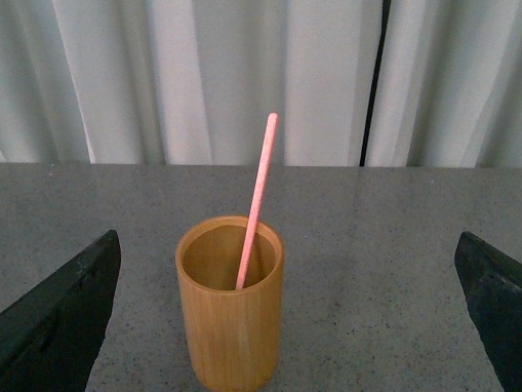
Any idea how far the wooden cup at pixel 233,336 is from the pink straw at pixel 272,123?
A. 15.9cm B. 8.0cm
A
